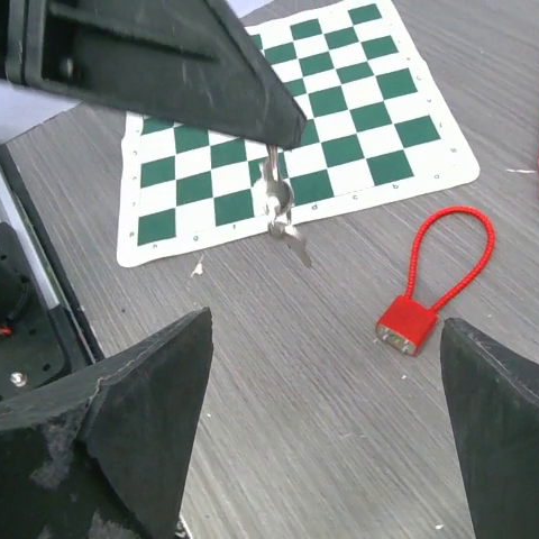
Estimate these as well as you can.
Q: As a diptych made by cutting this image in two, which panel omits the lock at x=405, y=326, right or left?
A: Left.
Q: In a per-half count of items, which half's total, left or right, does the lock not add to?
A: Left.
